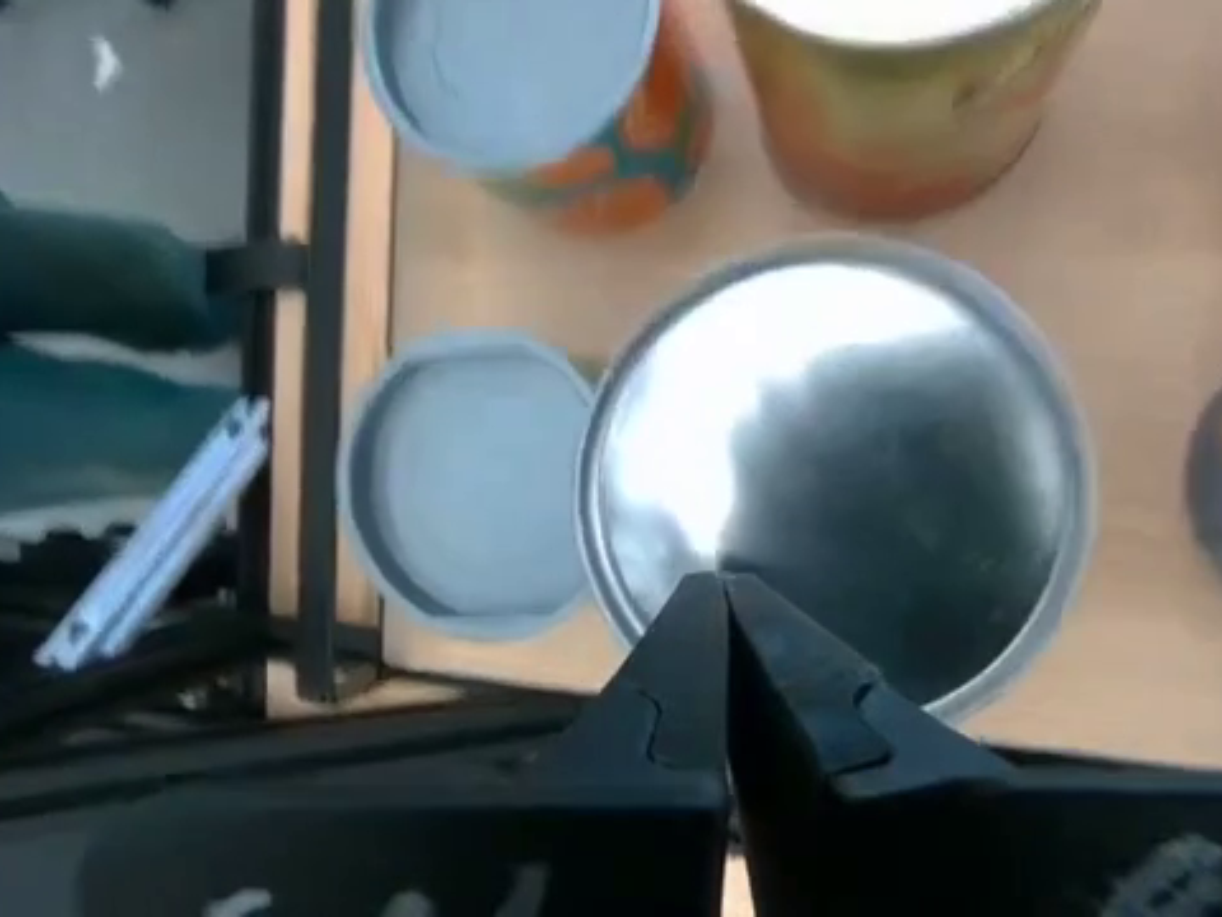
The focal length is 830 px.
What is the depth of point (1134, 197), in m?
0.187
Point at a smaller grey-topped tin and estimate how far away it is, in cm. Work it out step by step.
Pixel: (467, 480)
Edge pixels: (461, 634), (469, 334)
Apparent size = sqrt((469 - 461)^2 + (634 - 334)^2) = 300 px
True size: about 6.1 cm
Depth = focal length * true size / apparent size = 830 * 6.1 / 300 = 16.9 cm
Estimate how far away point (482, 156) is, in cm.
16.5
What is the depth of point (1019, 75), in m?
0.125
